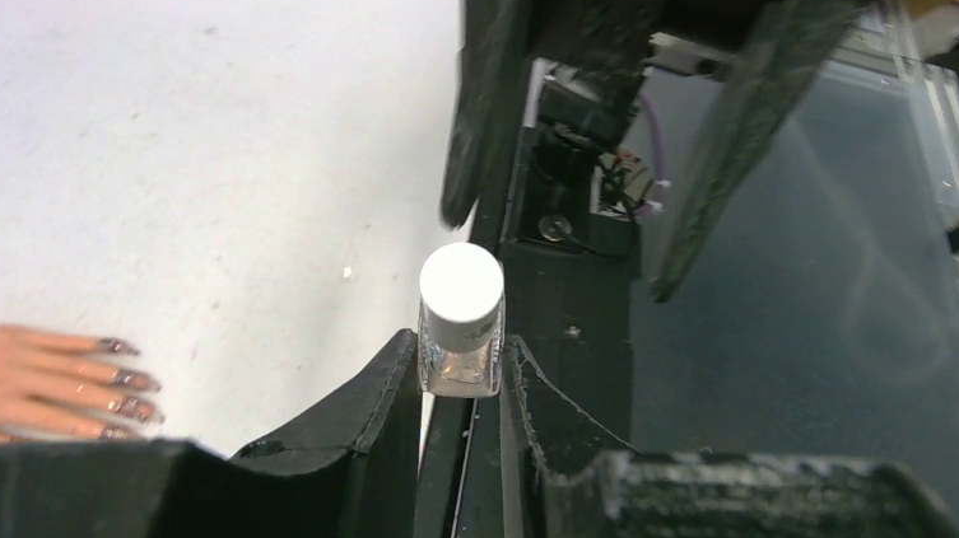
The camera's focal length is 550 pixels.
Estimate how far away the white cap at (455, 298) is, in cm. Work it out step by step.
Actual size ≈ 1.5 cm
Edges: (422, 298), (501, 298)
Size in the image = 501 − 422 = 79 px
Distance from the camera = focal length × actual size ÷ size in the image = 550 × 1.5 ÷ 79 = 10.4 cm
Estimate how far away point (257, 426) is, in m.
0.42
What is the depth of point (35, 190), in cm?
47.3
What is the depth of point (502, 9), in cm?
13.5
